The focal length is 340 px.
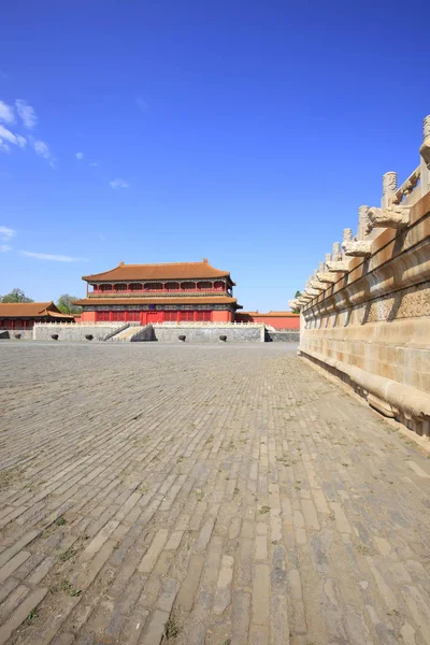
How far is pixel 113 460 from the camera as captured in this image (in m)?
3.91

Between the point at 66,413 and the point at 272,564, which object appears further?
the point at 66,413

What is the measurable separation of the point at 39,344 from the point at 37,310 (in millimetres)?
21954

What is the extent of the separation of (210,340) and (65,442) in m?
36.9

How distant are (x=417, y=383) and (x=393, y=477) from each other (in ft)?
5.11

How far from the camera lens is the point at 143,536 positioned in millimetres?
2490

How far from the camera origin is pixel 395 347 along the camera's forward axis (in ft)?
17.6

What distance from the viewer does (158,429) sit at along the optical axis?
16.9 feet

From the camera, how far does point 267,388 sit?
883 cm

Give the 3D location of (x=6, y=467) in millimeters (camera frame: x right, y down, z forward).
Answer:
(-2225, 1547, 3654)

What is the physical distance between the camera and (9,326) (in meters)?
49.1

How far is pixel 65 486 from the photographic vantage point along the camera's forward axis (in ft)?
10.7

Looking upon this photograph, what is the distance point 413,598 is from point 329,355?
31.8ft

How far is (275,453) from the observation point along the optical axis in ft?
13.8

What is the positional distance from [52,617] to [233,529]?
50.5 inches

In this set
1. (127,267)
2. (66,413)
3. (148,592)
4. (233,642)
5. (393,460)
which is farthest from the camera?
(127,267)

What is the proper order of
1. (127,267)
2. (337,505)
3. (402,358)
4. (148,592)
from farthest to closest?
1. (127,267)
2. (402,358)
3. (337,505)
4. (148,592)

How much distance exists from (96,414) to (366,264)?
5820 millimetres

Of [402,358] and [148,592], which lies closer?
[148,592]

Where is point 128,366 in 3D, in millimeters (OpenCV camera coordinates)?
(-3420, 1721, 13500)

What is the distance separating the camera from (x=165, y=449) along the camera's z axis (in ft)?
14.1

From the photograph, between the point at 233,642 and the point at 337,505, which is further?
the point at 337,505

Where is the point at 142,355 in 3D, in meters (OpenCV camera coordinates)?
(-4.07, 1.84, 19.14)
